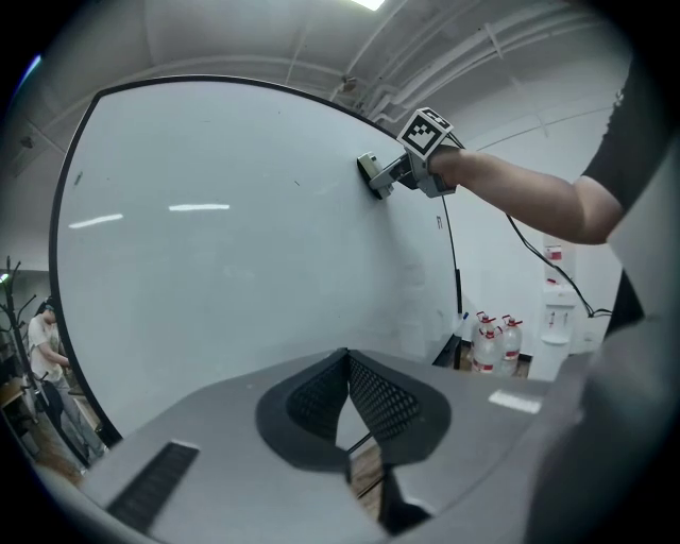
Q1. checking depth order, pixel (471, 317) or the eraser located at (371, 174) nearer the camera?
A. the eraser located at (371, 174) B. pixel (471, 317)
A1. A

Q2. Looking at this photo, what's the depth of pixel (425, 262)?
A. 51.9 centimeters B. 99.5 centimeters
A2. A

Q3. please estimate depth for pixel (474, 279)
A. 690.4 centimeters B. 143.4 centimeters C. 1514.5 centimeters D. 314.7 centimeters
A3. B

